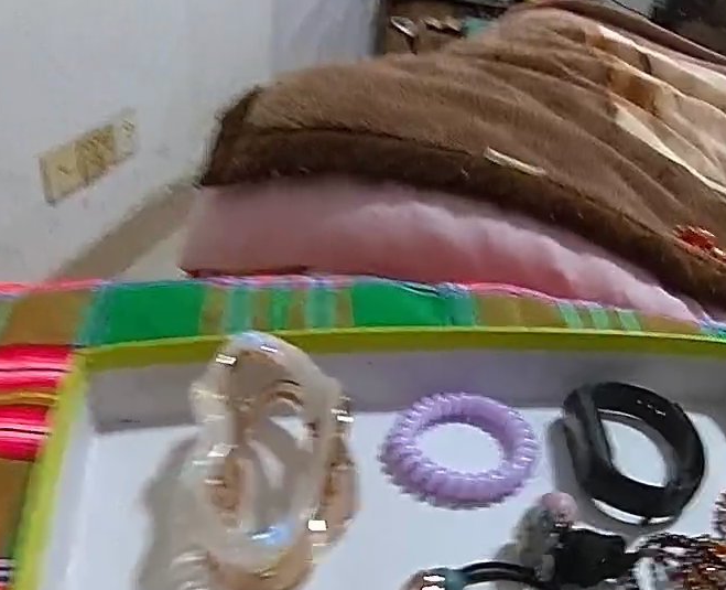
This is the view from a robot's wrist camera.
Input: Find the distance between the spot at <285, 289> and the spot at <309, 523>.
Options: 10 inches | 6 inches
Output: 6 inches
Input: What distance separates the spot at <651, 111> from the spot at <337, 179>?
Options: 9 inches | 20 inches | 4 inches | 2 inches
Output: 20 inches
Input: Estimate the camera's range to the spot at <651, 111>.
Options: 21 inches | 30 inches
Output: 30 inches
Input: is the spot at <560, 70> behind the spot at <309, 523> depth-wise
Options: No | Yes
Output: Yes
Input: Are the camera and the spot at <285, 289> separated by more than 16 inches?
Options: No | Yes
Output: No
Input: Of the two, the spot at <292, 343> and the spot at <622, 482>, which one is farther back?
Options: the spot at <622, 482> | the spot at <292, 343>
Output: the spot at <292, 343>
